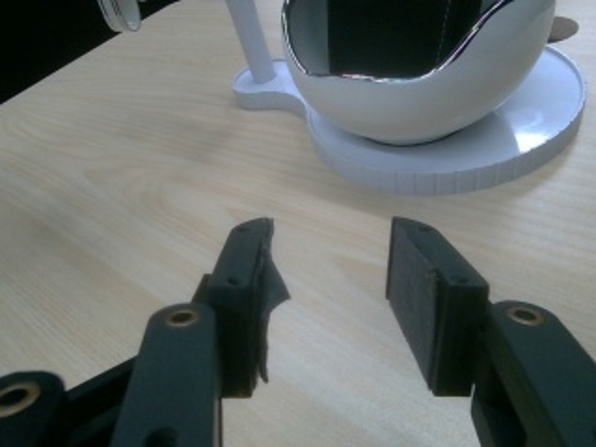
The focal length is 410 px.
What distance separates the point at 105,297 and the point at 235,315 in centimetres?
18.6

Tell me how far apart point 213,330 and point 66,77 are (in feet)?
1.841

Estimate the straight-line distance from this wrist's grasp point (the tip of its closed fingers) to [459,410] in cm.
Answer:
8.8

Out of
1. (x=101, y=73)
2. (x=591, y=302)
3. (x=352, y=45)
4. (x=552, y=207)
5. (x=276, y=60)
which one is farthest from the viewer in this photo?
(x=101, y=73)

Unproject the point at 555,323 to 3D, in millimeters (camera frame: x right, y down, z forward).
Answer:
(42, 16, 66)

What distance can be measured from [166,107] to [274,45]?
12.7 cm

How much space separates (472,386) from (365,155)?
6.89 inches

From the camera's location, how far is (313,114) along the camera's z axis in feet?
0.904

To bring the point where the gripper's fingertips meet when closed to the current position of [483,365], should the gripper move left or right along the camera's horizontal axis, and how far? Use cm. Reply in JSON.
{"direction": "right", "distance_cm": 2.5}

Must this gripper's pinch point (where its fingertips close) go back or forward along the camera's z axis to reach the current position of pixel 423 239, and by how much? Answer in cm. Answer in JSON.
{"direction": "back", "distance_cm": 2.2}

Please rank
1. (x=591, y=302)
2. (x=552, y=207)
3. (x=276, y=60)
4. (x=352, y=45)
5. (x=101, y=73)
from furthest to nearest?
(x=101, y=73), (x=276, y=60), (x=352, y=45), (x=552, y=207), (x=591, y=302)

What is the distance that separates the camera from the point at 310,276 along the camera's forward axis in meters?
0.205

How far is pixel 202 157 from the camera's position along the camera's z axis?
0.995 feet

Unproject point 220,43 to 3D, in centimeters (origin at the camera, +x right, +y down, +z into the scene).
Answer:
(-8.7, -20.3, 45.5)

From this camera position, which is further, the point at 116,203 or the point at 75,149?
the point at 75,149

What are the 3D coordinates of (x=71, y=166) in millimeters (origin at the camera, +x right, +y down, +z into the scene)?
(-194, -49, 344)

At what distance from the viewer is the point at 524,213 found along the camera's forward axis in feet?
0.661

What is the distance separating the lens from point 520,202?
0.207 meters

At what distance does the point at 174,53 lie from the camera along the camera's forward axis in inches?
18.54

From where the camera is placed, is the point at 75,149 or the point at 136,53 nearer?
the point at 75,149

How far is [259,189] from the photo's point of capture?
26.2 centimetres

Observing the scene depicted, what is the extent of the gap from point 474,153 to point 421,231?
0.484 ft

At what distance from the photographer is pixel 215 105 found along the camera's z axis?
0.356 meters

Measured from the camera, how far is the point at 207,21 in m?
0.522

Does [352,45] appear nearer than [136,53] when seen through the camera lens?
Yes

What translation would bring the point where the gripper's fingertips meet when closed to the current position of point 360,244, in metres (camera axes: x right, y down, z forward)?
(0.025, 0.005, 0.099)

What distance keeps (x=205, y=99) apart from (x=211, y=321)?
33.4 centimetres
